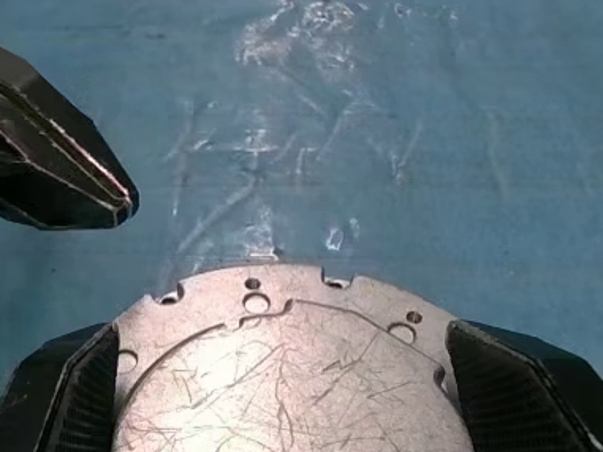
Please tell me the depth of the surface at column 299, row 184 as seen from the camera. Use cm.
Approx. 20.9 centimetres
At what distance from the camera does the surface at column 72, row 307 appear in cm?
Approx. 16.7 centimetres
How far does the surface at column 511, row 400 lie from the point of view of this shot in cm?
Approx. 8.2 centimetres
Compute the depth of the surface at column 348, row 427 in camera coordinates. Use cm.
Approx. 8.8 centimetres
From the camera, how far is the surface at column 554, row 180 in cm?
Approx. 21.8 centimetres
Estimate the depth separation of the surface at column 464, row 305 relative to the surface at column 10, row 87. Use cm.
Approx. 7.2 centimetres
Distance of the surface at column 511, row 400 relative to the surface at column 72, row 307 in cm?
Approx. 12.4 centimetres
